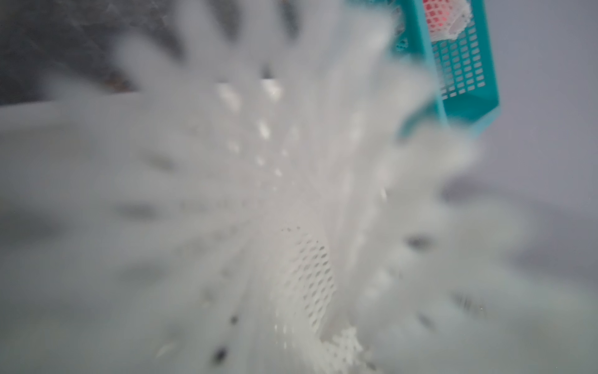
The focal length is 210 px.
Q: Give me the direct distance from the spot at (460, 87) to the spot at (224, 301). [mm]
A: ~478 millimetres
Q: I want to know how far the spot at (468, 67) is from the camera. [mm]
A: ~364 millimetres
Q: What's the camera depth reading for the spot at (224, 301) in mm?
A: ~85 millimetres
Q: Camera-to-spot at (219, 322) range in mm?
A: ~73 millimetres
